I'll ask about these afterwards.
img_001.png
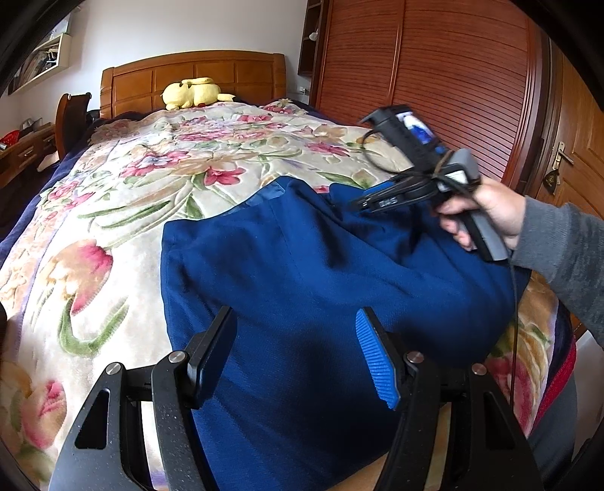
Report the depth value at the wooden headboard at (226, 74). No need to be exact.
I'd estimate 45 inches.
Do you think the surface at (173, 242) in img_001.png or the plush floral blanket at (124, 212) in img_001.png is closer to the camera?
It looks like the surface at (173, 242) in img_001.png is nearer.
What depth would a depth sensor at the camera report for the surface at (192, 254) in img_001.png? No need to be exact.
Roughly 8 inches from the viewpoint.
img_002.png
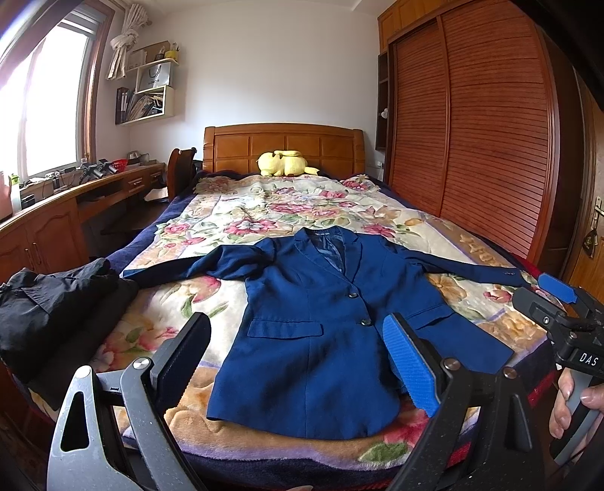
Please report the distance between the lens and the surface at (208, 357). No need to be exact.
Roughly 12 inches.
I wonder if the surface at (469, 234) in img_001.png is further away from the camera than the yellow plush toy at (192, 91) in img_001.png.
no
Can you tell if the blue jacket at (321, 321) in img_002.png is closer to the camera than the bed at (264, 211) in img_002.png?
yes
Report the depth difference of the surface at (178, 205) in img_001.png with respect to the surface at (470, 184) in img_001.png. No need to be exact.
The surface at (178, 205) in img_001.png is farther by 6 inches.
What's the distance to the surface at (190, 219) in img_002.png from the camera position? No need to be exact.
Around 35 inches.
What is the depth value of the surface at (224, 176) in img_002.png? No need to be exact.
Approximately 59 inches.
